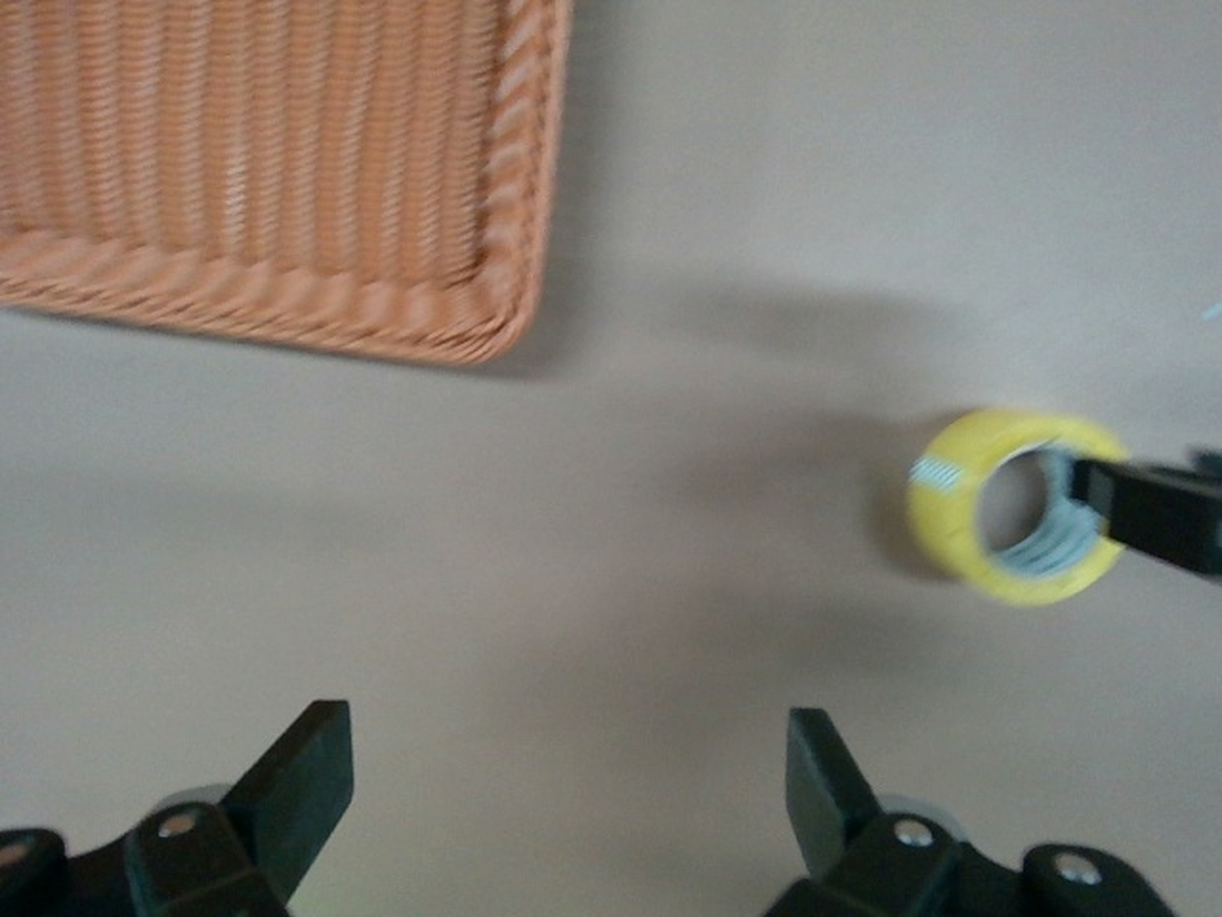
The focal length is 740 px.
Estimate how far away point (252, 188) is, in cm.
40.0
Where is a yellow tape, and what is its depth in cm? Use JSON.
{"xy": [1066, 554], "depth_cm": 44.1}
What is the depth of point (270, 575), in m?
0.448
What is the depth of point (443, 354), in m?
0.365
